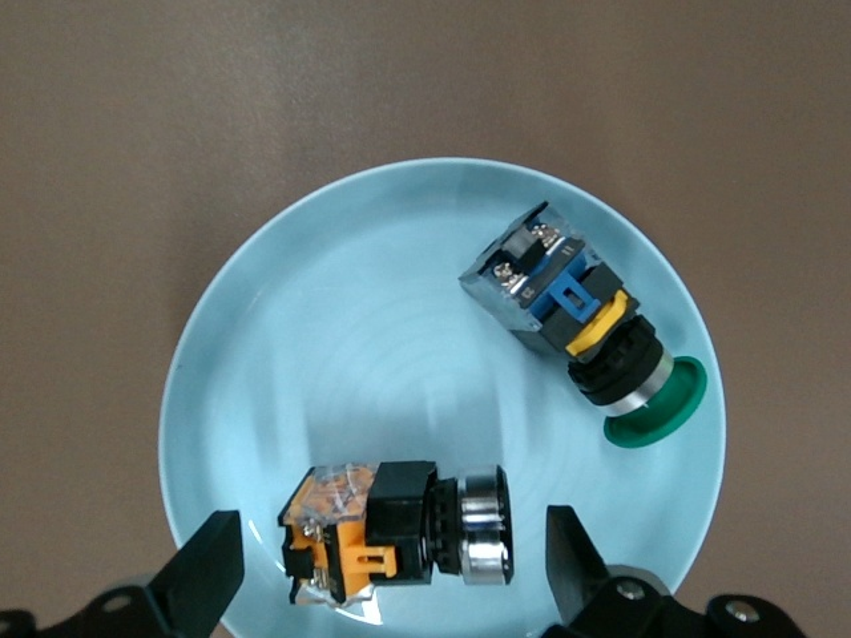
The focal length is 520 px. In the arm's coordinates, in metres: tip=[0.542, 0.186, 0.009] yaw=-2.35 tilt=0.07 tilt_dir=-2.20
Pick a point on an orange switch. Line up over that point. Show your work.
Orange switch: pixel (379, 532)
Where the gripper would land: (397, 519)
Offset right in the picture ≈ -0.005 m
Offset up in the picture ≈ 0.005 m (measured parallel to the ground, though from here the point appears below the landing spot)
Picture right, in the arm's axes = (cos(yaw), sin(yaw)) = (cos(-2.35), sin(-2.35)) = (-0.703, -0.711)
Picture up, in the arm's axes = (-sin(yaw), cos(yaw)) = (0.711, -0.703)
Move = offset right · picture right + offset up · picture up = -0.005 · (-0.703, -0.711) + 0.005 · (0.711, -0.703) = (0.007, 0.000) m
Target = tip + move = (0.542, 0.186) + (0.007, 0.000) = (0.549, 0.186) m
Length of the move = √(0.007² + 0.000²) = 0.007 m
Lined up already (within 0.02 m)? 0.007 < 0.02, so yes
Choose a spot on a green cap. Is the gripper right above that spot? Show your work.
Green cap: pixel (668, 411)
Where the gripper would land: (397, 519)
Offset right in the picture ≈ 0.084 m
Offset up in the picture ≈ 0.034 m
Picture right, in the arm's axes = (cos(yaw), sin(yaw)) = (cos(-2.35), sin(-2.35)) = (-0.703, -0.711)
Picture up, in the arm's axes = (-sin(yaw), cos(yaw)) = (0.711, -0.703)
Move = offset right · picture right + offset up · picture up = 0.084 · (-0.703, -0.711) + 0.034 · (0.711, -0.703) = (-0.035, -0.084) m
Target = tip + move = (0.542, 0.186) + (-0.035, -0.084) = (0.507, 0.102) m
Length of the move = √((-0.035)² + (-0.084)²) = 0.091 m
Lined up (within 0.02 m)? 0.091 ≥ 0.02, so no
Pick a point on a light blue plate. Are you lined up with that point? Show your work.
Light blue plate: pixel (279, 332)
Where the gripper would land: (397, 519)
Offset right in the picture ≈ -0.038 m
Offset up in the picture ≈ 0.060 m
Picture right, in the arm's axes = (cos(yaw), sin(yaw)) = (cos(-2.35), sin(-2.35)) = (-0.703, -0.711)
Picture up, in the arm's axes = (-sin(yaw), cos(yaw)) = (0.711, -0.703)
Move = offset right · picture right + offset up · picture up = -0.038 · (-0.703, -0.711) + 0.060 · (0.711, -0.703) = (0.069, -0.015) m
Target = tip + move = (0.542, 0.186) + (0.069, -0.015) = (0.611, 0.171) m
Length of the move = √(0.069² + (-0.015)²) = 0.071 m
Lined up (within 0.02 m)? 0.071 ≥ 0.02, so no
